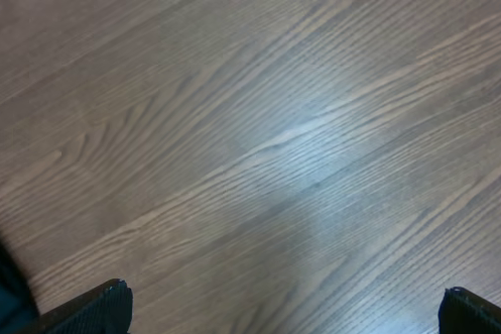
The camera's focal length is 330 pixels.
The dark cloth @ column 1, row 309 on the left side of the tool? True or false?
true
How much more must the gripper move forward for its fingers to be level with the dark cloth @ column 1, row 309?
7.2 in
